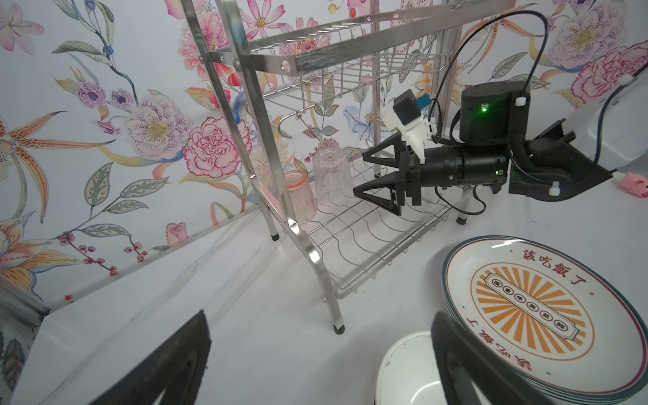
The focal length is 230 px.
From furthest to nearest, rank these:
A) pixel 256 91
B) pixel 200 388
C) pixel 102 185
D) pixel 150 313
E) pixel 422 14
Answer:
pixel 102 185
pixel 150 313
pixel 422 14
pixel 200 388
pixel 256 91

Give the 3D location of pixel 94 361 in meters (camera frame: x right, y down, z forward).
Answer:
(-0.349, 0.239, 0.352)

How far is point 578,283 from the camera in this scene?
307 millimetres

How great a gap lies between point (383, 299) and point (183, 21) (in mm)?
574

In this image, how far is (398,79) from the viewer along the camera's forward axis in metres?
0.74

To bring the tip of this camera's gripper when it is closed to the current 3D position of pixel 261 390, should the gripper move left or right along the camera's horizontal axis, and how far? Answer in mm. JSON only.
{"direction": "left", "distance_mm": 76}

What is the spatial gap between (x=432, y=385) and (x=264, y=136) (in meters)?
0.28

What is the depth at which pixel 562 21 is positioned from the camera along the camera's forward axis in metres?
0.53

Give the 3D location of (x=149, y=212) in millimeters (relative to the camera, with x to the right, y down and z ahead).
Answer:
(-381, 33, 505)

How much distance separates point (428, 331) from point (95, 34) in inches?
24.17

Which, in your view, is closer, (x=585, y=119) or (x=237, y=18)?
(x=237, y=18)

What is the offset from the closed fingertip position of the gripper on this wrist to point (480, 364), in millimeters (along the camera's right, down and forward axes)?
(48, -4, -26)

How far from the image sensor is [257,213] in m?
0.57

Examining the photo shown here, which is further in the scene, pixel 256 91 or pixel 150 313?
pixel 150 313

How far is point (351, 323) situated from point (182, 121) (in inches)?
19.12

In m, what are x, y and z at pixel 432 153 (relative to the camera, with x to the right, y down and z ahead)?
(0.167, -0.061, 0.339)

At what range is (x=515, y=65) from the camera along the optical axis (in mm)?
626

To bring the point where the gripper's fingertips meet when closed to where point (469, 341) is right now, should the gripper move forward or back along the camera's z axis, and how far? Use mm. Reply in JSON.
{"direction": "back", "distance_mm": 19}

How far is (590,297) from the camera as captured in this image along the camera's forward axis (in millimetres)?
293

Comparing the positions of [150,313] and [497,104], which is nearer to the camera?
[497,104]

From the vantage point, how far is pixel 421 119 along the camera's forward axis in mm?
313

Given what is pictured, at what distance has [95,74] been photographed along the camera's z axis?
38.1 cm

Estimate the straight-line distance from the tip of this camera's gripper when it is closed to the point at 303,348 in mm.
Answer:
274

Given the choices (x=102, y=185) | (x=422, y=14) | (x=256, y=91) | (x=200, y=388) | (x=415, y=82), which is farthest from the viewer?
(x=415, y=82)

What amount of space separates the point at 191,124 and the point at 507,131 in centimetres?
55.2

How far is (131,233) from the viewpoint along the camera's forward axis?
0.50m

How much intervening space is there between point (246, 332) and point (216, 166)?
1.167ft
